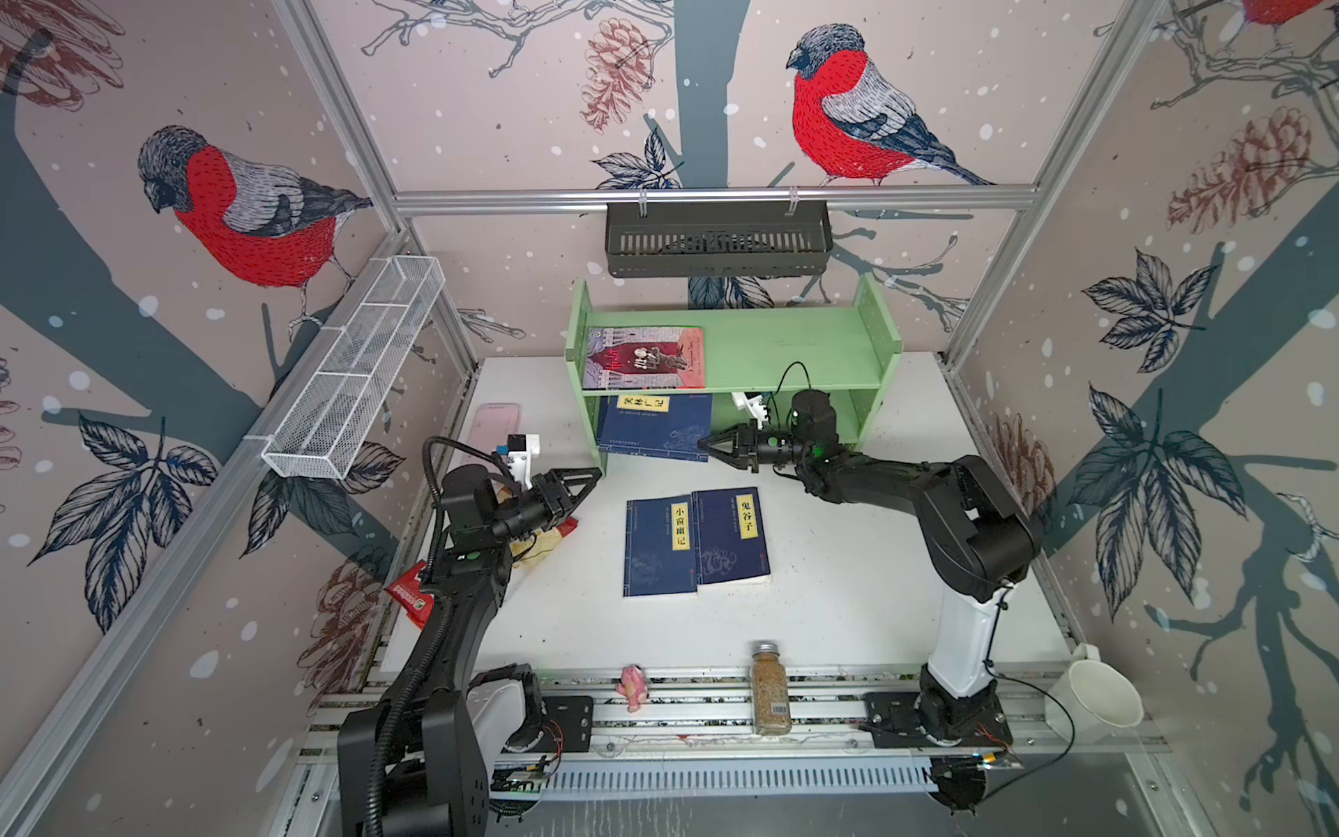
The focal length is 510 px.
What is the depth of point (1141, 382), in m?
0.72
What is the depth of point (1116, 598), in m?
0.79
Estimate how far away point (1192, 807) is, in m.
0.69
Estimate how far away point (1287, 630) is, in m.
0.56
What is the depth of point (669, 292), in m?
1.14
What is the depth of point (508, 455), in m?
0.75
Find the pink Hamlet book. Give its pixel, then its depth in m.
(616, 357), 0.841 m
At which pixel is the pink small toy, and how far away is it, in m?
(633, 686), 0.759 m
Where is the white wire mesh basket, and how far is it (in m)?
(318, 435), 0.706 m
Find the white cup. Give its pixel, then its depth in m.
(1084, 706), 0.661 m
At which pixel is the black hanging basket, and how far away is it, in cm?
(664, 243), 107.2 cm
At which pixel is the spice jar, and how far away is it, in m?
(770, 692), 0.727 m
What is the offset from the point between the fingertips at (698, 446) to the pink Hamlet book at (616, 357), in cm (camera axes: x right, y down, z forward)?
-13.6, -14.9, -2.1
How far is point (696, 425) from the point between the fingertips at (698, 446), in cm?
3.9
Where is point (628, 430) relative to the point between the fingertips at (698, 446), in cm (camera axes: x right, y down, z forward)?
-12.2, -2.5, 1.9
